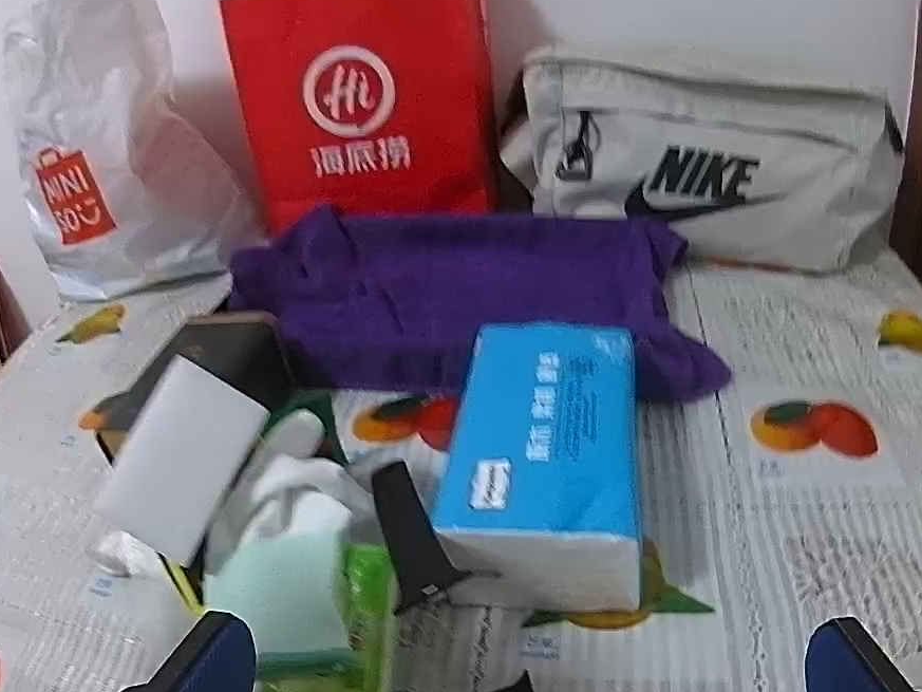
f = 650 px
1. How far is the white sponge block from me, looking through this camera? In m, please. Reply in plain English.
The z-distance from the camera to the white sponge block is 0.259 m.
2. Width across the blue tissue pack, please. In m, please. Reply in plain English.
The true width of the blue tissue pack is 0.084 m.
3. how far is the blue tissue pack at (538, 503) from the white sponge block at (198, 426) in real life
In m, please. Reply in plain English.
The blue tissue pack at (538, 503) lies at a distance from the white sponge block at (198, 426) of about 0.153 m.
